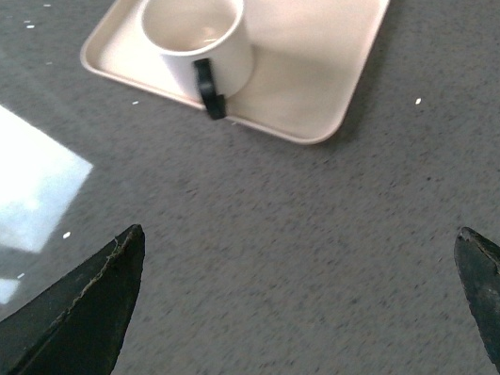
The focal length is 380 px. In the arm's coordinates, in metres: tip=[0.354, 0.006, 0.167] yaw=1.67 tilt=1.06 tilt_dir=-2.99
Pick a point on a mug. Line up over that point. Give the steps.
Mug: pixel (192, 14)
Spot straight below the gripper: (301, 326)
Offset right in the picture ~ -0.099 m
Offset up in the picture ~ 0.275 m
Picture right, in the arm's axes = (cos(yaw), sin(yaw)) = (cos(1.67), sin(1.67)) = (-0.099, 0.995)
Picture up, in the arm's axes = (-sin(yaw), cos(yaw)) = (-0.995, -0.099)
Move = offset right * picture right + offset up * picture up = -0.099 * (-0.099, 0.995) + 0.275 * (-0.995, -0.099) = (-0.264, -0.126) m
New position = tip + move = (0.354, 0.006) + (-0.264, -0.126) = (0.090, -0.120) m
Length of the move = sqrt((-0.264)**2 + (-0.126)**2) = 0.293 m
Lined up already (within 0.02 m)? 0.293 >= 0.02, so no
